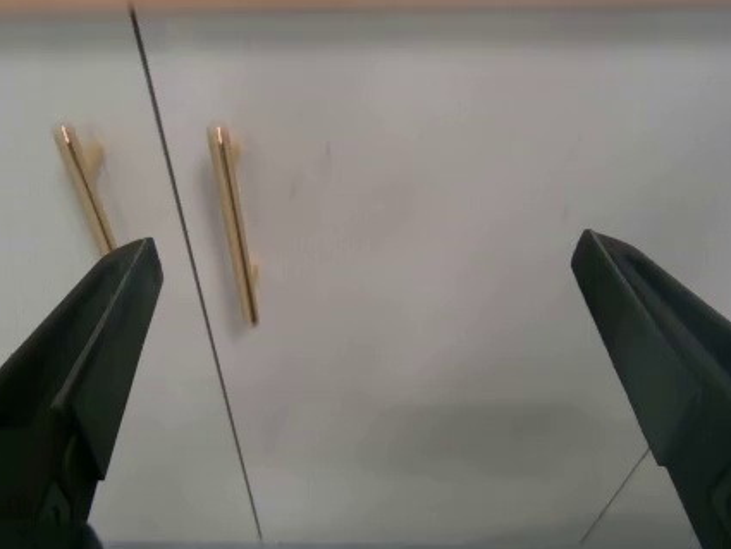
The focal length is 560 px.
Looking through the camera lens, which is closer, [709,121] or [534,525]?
[709,121]

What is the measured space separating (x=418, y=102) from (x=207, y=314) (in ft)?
0.73

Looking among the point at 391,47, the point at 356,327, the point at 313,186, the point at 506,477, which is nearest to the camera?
the point at 391,47

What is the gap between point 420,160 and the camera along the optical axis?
0.32 metres

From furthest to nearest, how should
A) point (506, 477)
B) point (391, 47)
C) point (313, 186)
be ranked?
point (506, 477) → point (313, 186) → point (391, 47)

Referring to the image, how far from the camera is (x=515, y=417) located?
1.766 feet

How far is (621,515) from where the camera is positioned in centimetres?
74.0

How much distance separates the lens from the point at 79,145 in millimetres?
300

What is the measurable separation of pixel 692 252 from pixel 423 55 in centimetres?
23.8

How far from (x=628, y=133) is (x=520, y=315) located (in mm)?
158

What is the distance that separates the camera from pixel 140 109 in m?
0.29

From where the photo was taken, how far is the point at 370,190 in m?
0.33

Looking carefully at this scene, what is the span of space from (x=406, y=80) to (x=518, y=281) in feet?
0.58

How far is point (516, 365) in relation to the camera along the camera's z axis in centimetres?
47.5

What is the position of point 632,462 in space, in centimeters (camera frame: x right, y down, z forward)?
(28.7, 20.3, 61.5)

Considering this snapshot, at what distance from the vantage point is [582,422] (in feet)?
1.80

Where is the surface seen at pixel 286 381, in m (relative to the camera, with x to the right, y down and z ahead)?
(-0.069, 0.093, 0.482)

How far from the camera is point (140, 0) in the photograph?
247 mm

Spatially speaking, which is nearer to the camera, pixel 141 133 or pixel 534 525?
pixel 141 133

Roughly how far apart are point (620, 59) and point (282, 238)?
21.1 cm

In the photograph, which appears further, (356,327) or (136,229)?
(356,327)

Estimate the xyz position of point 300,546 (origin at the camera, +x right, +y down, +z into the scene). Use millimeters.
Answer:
(-96, 399, 807)

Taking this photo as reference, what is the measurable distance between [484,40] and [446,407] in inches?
13.56
